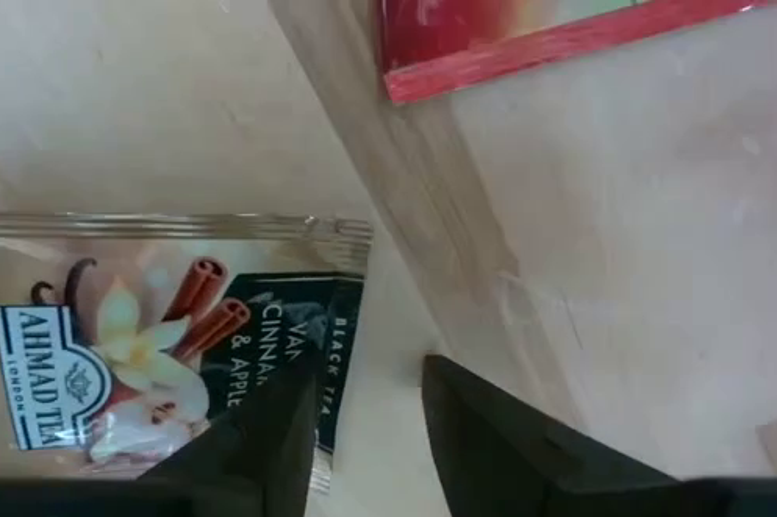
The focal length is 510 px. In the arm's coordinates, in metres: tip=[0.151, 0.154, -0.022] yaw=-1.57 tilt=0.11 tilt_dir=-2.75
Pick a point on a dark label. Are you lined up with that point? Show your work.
Dark label: at (304, 327)
Going straight down, the gripper lands at: (367, 371)
Offset right in the picture ≈ -0.014 m
Offset up in the picture ≈ 0.020 m
Picture right, in the arm's axes = (cos(yaw), sin(yaw)) = (cos(-1.57), sin(-1.57)) = (0.001, -1.000)
Picture up, in the arm's axes = (-sin(yaw), cos(yaw)) = (1.000, 0.001)
Move = offset right · picture right + offset up · picture up = -0.014 · (0.001, -1.000) + 0.020 · (1.000, 0.001) = (0.020, 0.014) m
New position = tip + move = (0.151, 0.154) + (0.020, 0.014) = (0.171, 0.168) m
Distance to move = √(0.020² + 0.014²) = 0.024 m
Lined up (within 0.02 m)? 0.024 ≥ 0.02, so no
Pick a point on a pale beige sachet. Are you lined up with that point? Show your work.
Pale beige sachet: at (114, 338)
Going straight down, the gripper lands at: (367, 371)
Offset right in the picture ≈ -0.045 m
Offset up in the picture ≈ 0.021 m
Picture right, in the arm's axes = (cos(yaw), sin(yaw)) = (cos(-1.57), sin(-1.57)) = (0.001, -1.000)
Picture up, in the arm's axes = (-sin(yaw), cos(yaw)) = (1.000, 0.001)
Move = offset right · picture right + offset up · picture up = -0.045 · (0.001, -1.000) + 0.021 · (1.000, 0.001) = (0.021, 0.045) m
New position = tip + move = (0.151, 0.154) + (0.021, 0.045) = (0.172, 0.199) m
Distance to move = √(0.021² + 0.045²) = 0.050 m
Lined up (within 0.02 m)? 0.050 ≥ 0.02, so no
